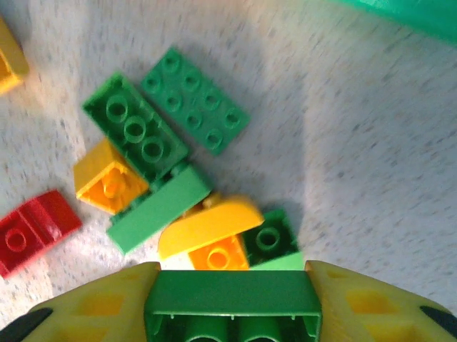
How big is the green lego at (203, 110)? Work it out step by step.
Physical size: about 6.2 cm
Edges: (154, 66), (233, 138)
Apparent size = sqrt((233 - 154)^2 + (138 - 66)^2) = 107 px
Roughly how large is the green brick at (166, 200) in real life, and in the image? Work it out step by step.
Physical size: about 6.3 cm
Edges: (116, 242), (199, 174)
Apparent size = sqrt((199 - 116)^2 + (242 - 174)^2) = 107 px
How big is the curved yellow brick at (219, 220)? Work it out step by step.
Physical size: about 6.0 cm
Edges: (158, 245), (255, 206)
Apparent size = sqrt((255 - 158)^2 + (245 - 206)^2) = 105 px
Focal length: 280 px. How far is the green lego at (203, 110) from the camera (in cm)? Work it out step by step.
Distance = focal length * physical size / apparent size = 280 * 6.2 / 107 = 16.2 cm
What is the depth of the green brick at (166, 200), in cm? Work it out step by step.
Distance = focal length * physical size / apparent size = 280 * 6.3 / 107 = 16.5 cm
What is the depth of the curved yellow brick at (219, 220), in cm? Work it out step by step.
Distance = focal length * physical size / apparent size = 280 * 6.0 / 105 = 16.0 cm
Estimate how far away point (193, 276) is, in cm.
8.0
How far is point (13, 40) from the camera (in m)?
0.18
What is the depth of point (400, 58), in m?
0.17
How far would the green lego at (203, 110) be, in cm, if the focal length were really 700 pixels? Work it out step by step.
Distance = focal length * physical size / apparent size = 700 * 6.2 / 107 = 40.6 cm
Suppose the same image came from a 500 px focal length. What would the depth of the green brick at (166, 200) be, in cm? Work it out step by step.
Distance = focal length * physical size / apparent size = 500 * 6.3 / 107 = 29.4 cm
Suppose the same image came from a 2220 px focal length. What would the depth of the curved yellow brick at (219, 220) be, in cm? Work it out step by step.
Distance = focal length * physical size / apparent size = 2220 * 6.0 / 105 = 126.9 cm
